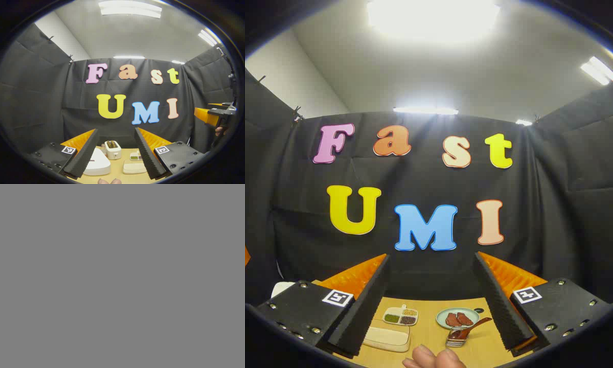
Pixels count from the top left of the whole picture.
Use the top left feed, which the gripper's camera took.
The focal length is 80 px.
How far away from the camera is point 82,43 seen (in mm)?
2172

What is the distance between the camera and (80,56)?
7.300ft

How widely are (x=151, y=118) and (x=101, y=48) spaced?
115.32 inches

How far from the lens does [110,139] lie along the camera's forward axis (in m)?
0.857

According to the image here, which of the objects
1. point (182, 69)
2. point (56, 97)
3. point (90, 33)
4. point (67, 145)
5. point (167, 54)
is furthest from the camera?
point (167, 54)

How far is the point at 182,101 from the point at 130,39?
2268mm

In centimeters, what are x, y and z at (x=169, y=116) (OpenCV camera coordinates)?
(64.2, 37.8, 93.9)

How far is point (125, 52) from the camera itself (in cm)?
266.9

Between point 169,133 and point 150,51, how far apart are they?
2657 mm

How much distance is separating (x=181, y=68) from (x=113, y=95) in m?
1.288

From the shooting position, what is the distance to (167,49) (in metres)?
1.995

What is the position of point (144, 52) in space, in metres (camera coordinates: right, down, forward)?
(0.782, -1.555, 2.476)

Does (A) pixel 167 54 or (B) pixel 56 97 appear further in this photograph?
(A) pixel 167 54

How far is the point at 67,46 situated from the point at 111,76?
1.804 m

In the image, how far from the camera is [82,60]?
122.7 centimetres

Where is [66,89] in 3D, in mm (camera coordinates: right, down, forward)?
(-835, -46, 1016)

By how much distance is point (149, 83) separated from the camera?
106.7cm

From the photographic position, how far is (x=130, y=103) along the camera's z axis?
3.262 ft

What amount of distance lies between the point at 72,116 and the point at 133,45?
268.1 cm

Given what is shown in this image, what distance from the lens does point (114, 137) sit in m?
0.872

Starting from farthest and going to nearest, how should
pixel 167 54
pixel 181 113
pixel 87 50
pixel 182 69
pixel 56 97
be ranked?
pixel 87 50
pixel 167 54
pixel 182 69
pixel 181 113
pixel 56 97

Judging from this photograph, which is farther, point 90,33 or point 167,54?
point 167,54
